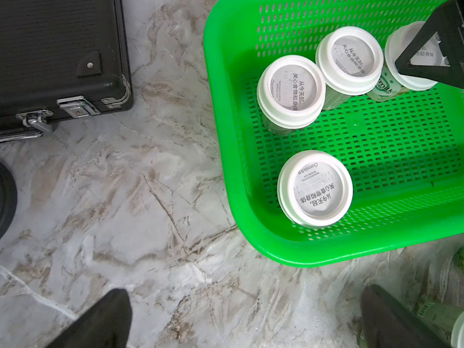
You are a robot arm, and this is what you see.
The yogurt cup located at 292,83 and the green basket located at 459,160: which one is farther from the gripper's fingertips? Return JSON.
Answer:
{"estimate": "green basket"}
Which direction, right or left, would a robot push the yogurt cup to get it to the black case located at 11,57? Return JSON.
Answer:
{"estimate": "left"}
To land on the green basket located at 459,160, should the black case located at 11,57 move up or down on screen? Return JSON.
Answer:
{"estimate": "down"}
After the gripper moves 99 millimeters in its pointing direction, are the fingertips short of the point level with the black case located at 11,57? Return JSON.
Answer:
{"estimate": true}
